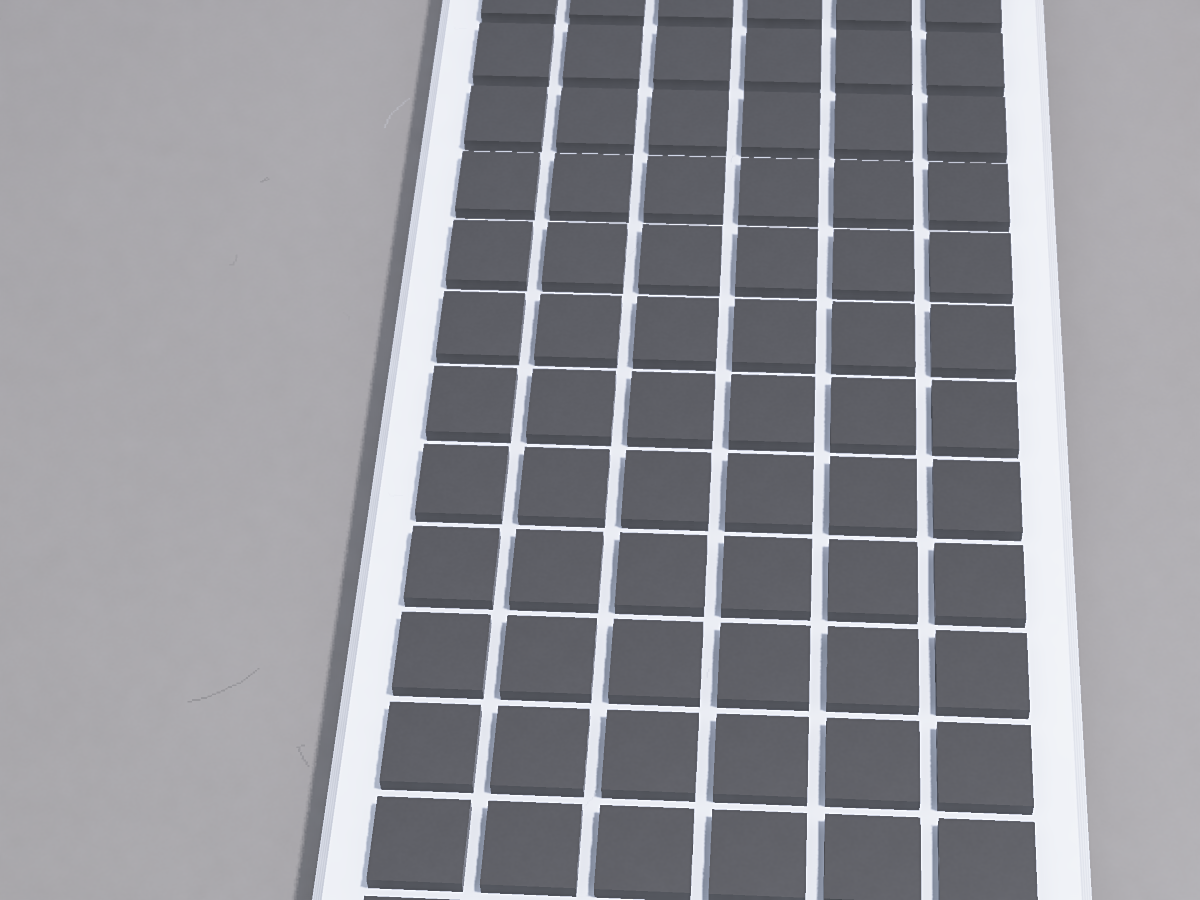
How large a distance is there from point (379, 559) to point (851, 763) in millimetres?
96

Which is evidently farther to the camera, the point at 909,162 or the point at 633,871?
the point at 909,162

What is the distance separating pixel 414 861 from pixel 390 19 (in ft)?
0.733

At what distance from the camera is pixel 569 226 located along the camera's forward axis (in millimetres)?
532

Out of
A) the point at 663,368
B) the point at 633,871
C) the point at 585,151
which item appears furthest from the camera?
the point at 585,151

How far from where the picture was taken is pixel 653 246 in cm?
52.8

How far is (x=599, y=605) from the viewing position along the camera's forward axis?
1.571ft

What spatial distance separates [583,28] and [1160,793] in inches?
8.13

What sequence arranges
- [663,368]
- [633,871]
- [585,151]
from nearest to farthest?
[633,871] < [663,368] < [585,151]

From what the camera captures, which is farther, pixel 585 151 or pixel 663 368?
pixel 585 151

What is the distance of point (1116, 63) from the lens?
0.579 m

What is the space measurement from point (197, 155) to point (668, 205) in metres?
0.108

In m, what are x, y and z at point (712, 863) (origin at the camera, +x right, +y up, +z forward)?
(0.019, -0.069, 0.443)

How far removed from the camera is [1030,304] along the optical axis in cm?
51.9

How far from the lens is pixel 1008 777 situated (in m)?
0.451

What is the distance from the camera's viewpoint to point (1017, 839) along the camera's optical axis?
0.444m

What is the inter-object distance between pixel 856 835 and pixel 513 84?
192 mm

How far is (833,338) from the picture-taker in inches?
20.14

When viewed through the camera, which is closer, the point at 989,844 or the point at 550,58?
the point at 989,844

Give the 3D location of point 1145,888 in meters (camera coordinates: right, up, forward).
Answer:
(0.094, -0.075, 0.456)

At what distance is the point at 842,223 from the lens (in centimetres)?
53.2

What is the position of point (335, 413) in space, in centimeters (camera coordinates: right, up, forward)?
(-5.2, 0.7, 52.6)

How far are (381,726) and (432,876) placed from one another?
3.3 centimetres
